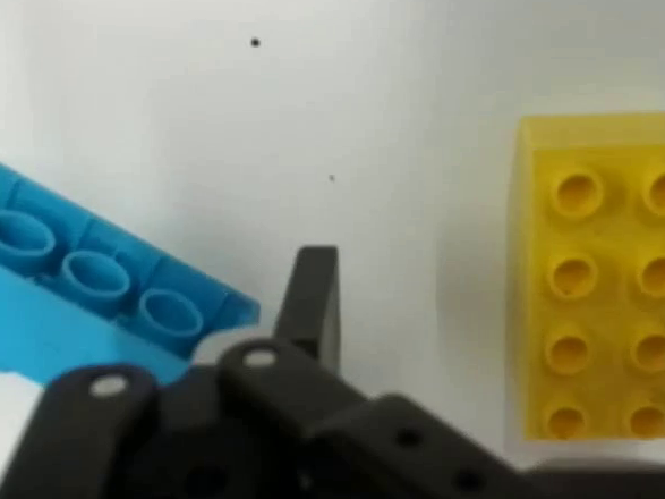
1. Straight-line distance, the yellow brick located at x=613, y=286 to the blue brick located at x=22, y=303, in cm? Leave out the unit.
10.8
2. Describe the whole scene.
A blue toy brick lies at an angle on the left of a white surface, with its hollow underside partly visible. A yellow toy brick with round studs sits on the right, cut off by the edge of the photo. Dark gripper parts fill the bottom of the view, and there are a couple of small dark specks on the surface.
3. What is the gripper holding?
Nothing that can be clearly seen
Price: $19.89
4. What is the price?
$19.89
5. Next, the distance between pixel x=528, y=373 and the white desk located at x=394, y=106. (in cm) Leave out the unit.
5.9
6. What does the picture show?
A dark robot gripper is above a white surface with a blue toy brick and a yellow toy brick on it.
